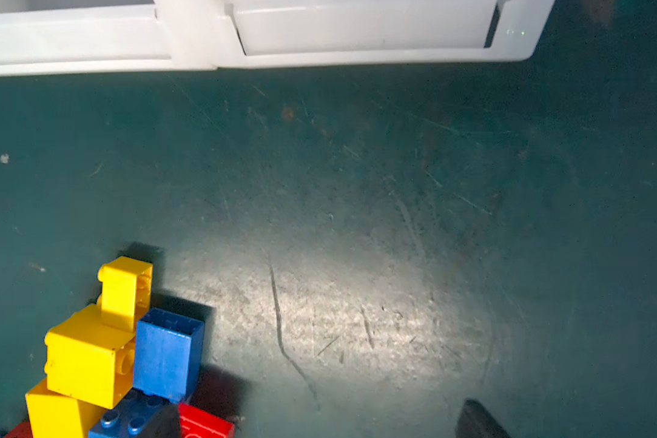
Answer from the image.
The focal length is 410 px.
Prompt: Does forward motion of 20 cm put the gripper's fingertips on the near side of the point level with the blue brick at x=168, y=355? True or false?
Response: False

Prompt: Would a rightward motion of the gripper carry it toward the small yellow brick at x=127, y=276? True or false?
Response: False

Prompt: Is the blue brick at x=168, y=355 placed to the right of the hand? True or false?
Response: False

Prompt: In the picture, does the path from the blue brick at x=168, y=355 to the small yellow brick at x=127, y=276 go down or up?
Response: Up

